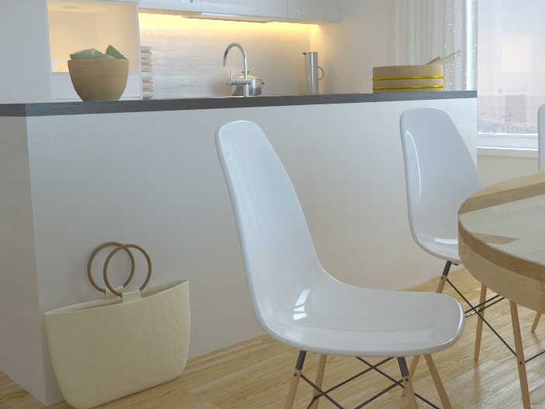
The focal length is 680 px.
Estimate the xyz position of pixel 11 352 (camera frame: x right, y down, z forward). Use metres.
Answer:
(-0.90, 0.50, 2.43)

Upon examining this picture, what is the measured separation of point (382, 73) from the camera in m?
3.52

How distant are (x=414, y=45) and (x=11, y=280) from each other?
3607mm

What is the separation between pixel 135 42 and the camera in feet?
14.1

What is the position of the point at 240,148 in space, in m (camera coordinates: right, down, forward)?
(-0.07, -0.12, 1.51)

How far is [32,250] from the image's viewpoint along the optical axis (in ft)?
7.09

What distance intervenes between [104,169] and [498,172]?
10.6 ft

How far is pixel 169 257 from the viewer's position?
2.46m

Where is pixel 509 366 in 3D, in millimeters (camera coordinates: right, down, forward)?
(820, 560, 2361)

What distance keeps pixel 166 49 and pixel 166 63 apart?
103 mm

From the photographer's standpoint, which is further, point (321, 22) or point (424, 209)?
point (321, 22)

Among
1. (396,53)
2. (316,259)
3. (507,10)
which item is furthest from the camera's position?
(396,53)

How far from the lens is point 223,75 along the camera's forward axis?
5.43 m

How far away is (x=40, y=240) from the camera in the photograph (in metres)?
2.15

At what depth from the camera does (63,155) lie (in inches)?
85.5

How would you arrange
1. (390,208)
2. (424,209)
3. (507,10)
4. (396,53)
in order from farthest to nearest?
(396,53) > (507,10) > (390,208) > (424,209)

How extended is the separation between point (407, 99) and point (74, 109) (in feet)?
5.45

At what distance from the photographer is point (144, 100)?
233 cm

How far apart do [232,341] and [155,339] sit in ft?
1.53

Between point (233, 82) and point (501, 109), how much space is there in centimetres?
275

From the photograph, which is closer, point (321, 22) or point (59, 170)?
point (59, 170)

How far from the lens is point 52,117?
2135 millimetres

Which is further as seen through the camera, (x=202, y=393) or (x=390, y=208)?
(x=390, y=208)
